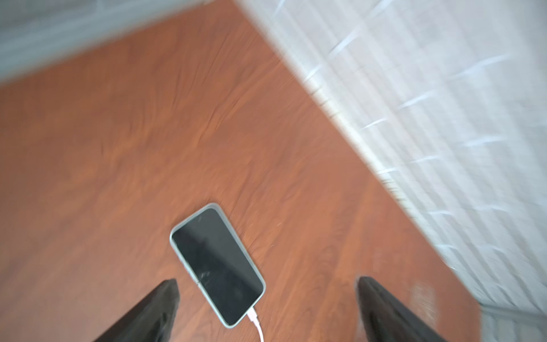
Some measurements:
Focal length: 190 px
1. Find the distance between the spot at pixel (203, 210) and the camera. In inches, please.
Depth: 11.0 inches.
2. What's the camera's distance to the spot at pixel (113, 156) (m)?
The depth is 0.245 meters.
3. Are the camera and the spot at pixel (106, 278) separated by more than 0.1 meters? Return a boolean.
true
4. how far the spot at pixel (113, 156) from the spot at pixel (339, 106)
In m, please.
About 0.468 meters, straight-line.
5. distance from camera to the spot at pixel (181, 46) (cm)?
Somewhere near 32.2 centimeters.
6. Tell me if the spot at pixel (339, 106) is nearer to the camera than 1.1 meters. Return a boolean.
true
